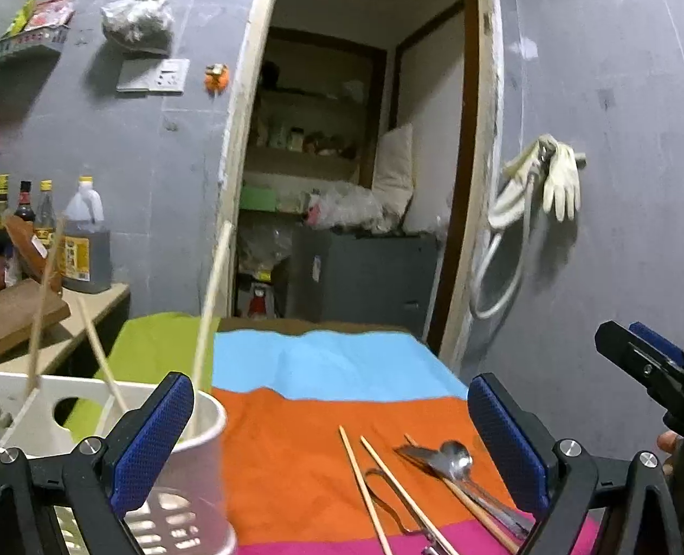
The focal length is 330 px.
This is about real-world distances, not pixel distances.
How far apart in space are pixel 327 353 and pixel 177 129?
0.589 meters

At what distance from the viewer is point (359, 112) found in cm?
200.1

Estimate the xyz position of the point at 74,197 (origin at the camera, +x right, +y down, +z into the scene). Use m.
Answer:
(-0.579, -0.177, 0.537)

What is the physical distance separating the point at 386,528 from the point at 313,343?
0.317 metres

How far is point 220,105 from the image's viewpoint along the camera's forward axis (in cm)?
65.4

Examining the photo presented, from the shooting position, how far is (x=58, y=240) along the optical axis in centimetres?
53.8

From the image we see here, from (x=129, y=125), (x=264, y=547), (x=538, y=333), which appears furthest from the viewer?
(x=538, y=333)

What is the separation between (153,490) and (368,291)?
118.2cm

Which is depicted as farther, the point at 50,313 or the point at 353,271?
the point at 353,271

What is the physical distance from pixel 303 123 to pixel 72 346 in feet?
6.261

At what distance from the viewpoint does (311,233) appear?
4.529 feet

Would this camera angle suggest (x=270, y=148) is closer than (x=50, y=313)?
No

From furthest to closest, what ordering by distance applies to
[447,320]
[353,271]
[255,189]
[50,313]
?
1. [255,189]
2. [353,271]
3. [447,320]
4. [50,313]

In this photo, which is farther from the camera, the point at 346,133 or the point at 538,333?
the point at 346,133

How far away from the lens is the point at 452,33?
4.008 feet

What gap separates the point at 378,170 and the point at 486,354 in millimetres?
1237

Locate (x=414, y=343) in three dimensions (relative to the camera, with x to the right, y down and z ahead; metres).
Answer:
(0.124, 0.113, 0.554)

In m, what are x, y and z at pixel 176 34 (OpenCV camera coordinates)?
(-0.387, -0.585, 0.563)

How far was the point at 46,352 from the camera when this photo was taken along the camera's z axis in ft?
1.059

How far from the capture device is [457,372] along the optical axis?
1034mm

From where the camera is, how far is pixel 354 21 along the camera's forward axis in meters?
1.681

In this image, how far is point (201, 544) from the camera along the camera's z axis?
0.135 metres

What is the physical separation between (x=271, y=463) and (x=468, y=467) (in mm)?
196
